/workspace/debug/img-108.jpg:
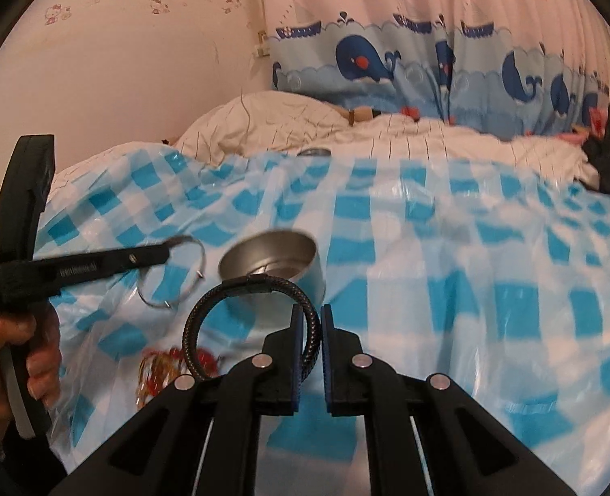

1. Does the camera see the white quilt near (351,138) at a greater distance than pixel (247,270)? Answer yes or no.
yes
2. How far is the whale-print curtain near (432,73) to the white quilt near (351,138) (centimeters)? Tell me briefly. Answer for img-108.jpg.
About 48.7 cm apart.
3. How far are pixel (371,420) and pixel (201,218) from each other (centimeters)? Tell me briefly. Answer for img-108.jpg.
Around 37.2 cm.
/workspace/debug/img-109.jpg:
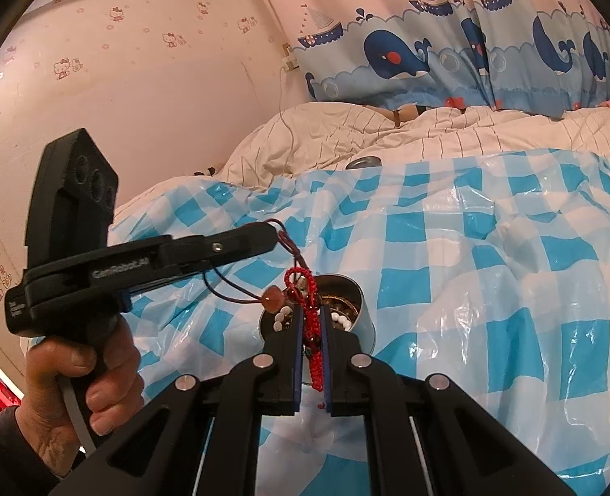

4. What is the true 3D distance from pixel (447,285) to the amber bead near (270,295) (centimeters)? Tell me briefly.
Straight line: 15.2 cm.
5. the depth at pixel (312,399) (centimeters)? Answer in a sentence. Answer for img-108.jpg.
The depth is 15.7 cm.
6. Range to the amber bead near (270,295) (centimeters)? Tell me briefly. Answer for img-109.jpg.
Roughly 16.3 cm from the viewpoint.
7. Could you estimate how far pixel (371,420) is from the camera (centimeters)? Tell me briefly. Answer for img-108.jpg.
Roughly 5.5 cm.
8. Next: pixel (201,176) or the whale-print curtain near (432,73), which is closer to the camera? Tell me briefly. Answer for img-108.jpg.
Looks like pixel (201,176).
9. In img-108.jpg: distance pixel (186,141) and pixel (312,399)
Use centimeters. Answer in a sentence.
The distance is about 82.5 cm.
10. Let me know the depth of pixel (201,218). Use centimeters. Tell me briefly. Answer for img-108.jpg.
36.7 cm, roughly.
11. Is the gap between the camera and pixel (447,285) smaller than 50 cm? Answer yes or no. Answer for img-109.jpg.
yes
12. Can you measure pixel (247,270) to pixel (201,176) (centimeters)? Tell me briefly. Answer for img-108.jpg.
About 43.9 cm.
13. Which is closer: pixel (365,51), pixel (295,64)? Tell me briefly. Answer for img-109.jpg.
Should be pixel (365,51).
